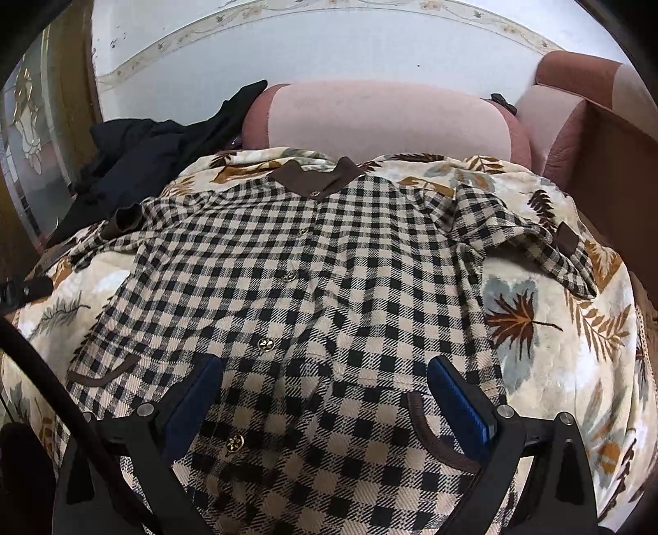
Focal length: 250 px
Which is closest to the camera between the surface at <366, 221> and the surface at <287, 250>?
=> The surface at <287, 250>.
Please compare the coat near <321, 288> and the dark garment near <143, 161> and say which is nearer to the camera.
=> The coat.
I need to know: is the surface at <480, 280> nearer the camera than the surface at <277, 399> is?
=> No.
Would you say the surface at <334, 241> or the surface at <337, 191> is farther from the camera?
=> The surface at <337, 191>.
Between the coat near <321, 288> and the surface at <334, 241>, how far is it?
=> 89mm.
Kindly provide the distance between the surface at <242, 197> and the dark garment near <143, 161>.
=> 291mm.
